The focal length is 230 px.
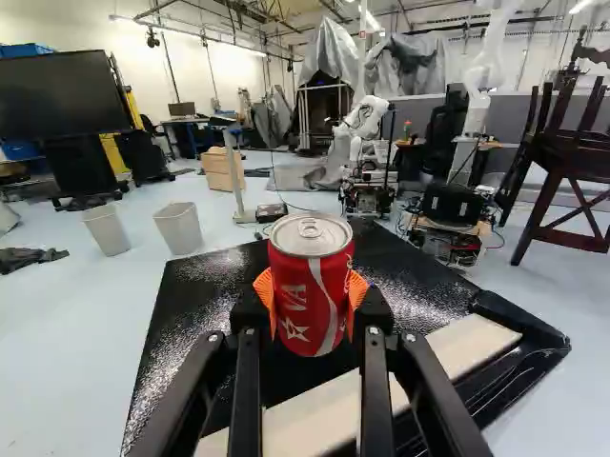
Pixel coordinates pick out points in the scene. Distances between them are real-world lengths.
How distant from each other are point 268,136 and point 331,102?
303.7 centimetres

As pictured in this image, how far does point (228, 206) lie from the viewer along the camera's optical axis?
3011mm

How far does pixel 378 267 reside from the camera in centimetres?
41.0

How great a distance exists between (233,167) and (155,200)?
1858mm

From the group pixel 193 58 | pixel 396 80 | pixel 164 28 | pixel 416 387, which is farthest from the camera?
pixel 193 58

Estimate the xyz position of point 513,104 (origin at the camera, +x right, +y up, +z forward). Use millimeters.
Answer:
(2206, 1490, 2471)

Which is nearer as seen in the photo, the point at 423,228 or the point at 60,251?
the point at 423,228

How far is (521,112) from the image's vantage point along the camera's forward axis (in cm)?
245.0

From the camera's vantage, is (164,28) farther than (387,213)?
Yes

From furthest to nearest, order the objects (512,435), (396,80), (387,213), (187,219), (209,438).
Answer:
(396,80) > (387,213) > (187,219) > (512,435) > (209,438)

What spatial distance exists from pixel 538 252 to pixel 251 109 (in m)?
7.623

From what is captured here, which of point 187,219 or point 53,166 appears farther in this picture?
point 53,166

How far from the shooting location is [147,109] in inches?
218.86

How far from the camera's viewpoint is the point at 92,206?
3130mm

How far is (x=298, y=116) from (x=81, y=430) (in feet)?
20.314

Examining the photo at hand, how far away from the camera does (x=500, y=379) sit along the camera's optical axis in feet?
0.782

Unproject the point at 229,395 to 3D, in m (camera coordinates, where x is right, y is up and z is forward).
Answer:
(-0.088, -0.163, 0.234)

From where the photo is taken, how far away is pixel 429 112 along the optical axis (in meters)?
2.842

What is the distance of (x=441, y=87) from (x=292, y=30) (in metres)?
6.189

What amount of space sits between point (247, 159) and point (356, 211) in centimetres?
433.6

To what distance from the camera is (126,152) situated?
12.670ft

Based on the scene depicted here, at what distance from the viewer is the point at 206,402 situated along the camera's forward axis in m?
0.107

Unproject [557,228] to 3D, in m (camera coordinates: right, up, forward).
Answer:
(2.222, 0.094, 2.037)
